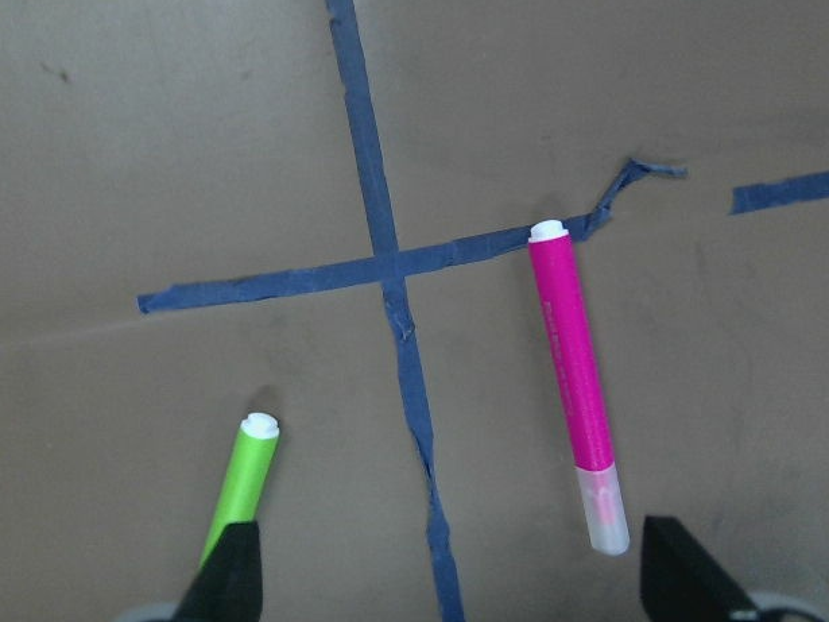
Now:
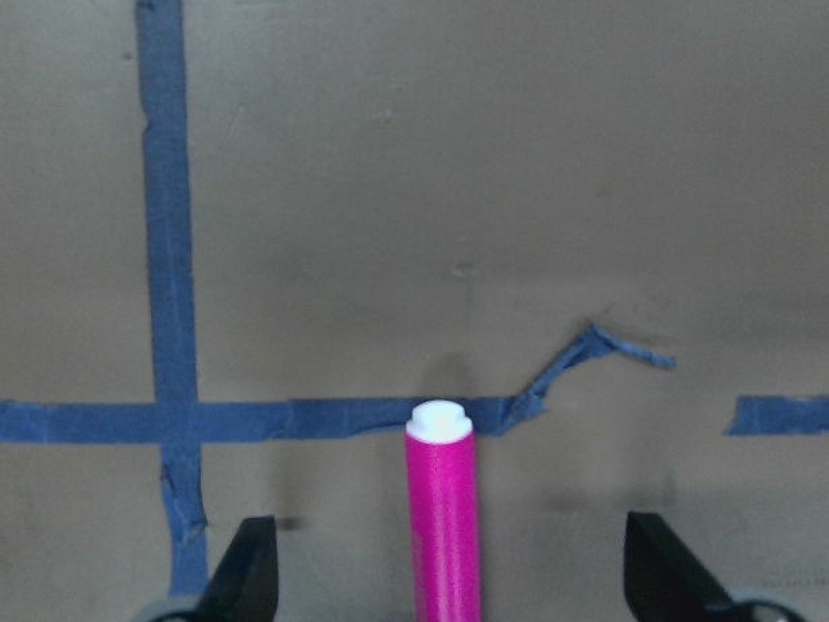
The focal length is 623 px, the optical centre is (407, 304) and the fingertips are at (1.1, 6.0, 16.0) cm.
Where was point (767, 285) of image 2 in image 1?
[738, 113]
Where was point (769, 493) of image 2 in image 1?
[765, 248]
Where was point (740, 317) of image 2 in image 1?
[725, 136]
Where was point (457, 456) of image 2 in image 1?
[563, 248]
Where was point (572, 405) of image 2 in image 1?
[627, 212]
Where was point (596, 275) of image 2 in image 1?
[628, 128]
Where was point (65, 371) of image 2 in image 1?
[319, 247]
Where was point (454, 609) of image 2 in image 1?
[579, 354]
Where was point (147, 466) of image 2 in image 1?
[375, 296]
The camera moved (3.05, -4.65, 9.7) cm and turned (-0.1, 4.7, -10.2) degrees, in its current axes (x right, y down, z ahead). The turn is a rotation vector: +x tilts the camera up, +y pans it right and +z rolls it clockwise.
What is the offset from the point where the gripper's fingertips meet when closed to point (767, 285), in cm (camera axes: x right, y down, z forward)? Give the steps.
Same point in image 1: (738, 113)
Lens distortion: small
Corrected for the turn = (738, 113) rotated by (0.1, -4.7, 10.2) degrees = (702, 174)
Parallax in y = 174 - 285 = -111 px
Pixels from centre = 174 - 304 = -130 px
Depth = (focal length × move down - pixels from centre × move ahead) / parallax = (623 × (-4.65) - (-130) × 9.7) / (-111) = (-2896.95 - (-1261)) / (-111) = -1635.95 / (-111) = 14.7 cm
Right of the camera = (x - centre x) × depth / focal length = (767 - 407) × 14.7 / 623 = 8.5 cm
Down from the camera = (y - centre y) × depth / focal length = (285 - 304) × 14.7 / 623 = -0.4 cm
From the fingertips = (right, down, depth) - fingertips = (8.5, -0.4, 14.7) - (1.1, 6.0, 16.0) = (7.4, -6.4, -1.3) cm
If I closed now, would that point be between the fingertips? no
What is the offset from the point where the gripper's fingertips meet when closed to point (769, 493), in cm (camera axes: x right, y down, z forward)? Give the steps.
Same point in image 1: (765, 248)
Lens distortion: small
Corrected for the turn = (765, 248) rotated by (0.1, -4.7, 10.2) degrees = (704, 306)
Parallax in y = 306 - 493 = -187 px
Pixels from centre = 306 - 304 = 2 px
Depth = (focal length × move down - pixels from centre × move ahead) / parallax = (623 × (-4.65) - 2 × 9.7) / (-187) = (-2896.95 - 19.4) / (-187) = -2916.35 / (-187) = 15.6 cm
Right of the camera = (x - centre x) × depth / focal length = (769 - 407) × 15.6 / 623 = 9.1 cm
Down from the camera = (y - centre y) × depth / focal length = (493 - 304) × 15.6 / 623 = 4.7 cm
From the fingertips = (right, down, depth) - fingertips = (9.1, 4.7, 15.6) - (1.1, 6.0, 16.0) = (8.0, -1.3, -0.4) cm
If I closed now, would that point be between the fingertips? no
